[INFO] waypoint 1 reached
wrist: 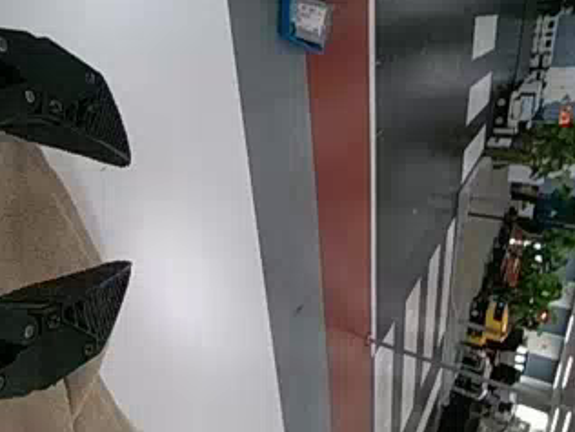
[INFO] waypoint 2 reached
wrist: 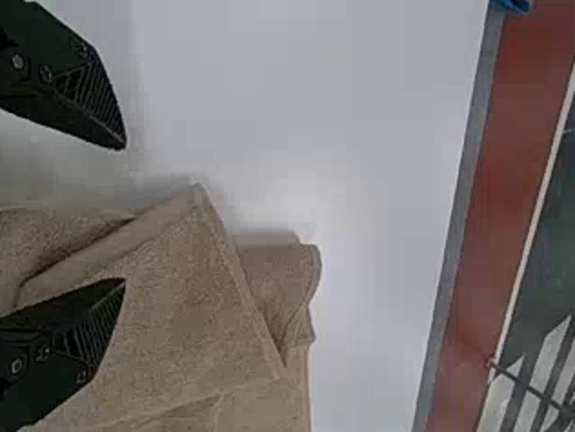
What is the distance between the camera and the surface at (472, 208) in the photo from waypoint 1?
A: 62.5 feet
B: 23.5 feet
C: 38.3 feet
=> B
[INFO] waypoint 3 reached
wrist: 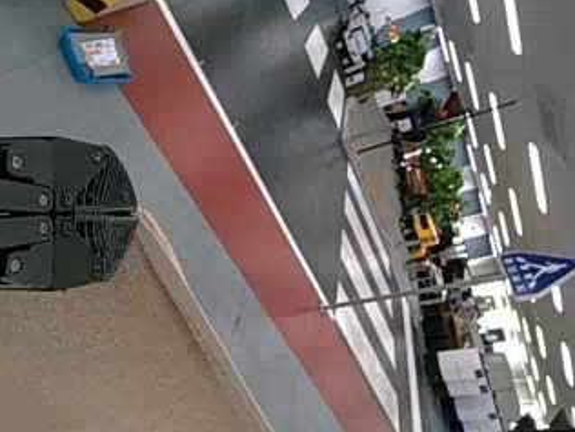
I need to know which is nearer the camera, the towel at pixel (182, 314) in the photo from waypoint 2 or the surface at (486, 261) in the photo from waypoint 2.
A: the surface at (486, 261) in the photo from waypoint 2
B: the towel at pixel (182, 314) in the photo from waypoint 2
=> B
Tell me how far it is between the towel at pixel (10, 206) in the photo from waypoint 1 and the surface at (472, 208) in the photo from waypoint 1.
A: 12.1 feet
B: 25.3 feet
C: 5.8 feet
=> B
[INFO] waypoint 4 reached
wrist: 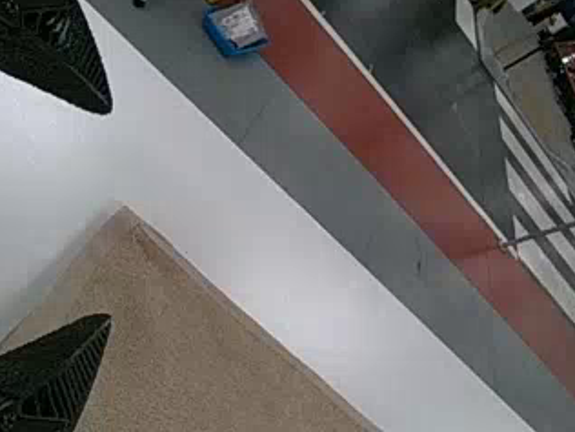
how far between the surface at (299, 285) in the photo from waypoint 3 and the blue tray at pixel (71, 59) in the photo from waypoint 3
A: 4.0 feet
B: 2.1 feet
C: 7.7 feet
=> C
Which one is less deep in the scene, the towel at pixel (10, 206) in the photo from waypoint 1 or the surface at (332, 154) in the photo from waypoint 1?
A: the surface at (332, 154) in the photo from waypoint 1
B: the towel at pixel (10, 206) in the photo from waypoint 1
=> B
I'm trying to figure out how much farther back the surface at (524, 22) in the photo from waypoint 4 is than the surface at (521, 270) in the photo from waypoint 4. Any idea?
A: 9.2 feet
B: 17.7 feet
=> B
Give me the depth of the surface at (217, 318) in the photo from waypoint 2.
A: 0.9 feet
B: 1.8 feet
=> A
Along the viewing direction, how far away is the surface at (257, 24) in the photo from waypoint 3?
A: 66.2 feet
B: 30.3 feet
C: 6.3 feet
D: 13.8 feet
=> D
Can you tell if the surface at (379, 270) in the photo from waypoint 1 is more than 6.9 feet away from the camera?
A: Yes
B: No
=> A
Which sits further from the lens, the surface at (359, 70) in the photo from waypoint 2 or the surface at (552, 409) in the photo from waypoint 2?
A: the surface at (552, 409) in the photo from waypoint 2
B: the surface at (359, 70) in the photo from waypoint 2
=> A
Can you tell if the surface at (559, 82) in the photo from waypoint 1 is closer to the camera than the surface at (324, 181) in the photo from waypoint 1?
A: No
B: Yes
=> A
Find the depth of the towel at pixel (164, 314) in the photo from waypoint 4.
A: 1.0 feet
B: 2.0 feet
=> A
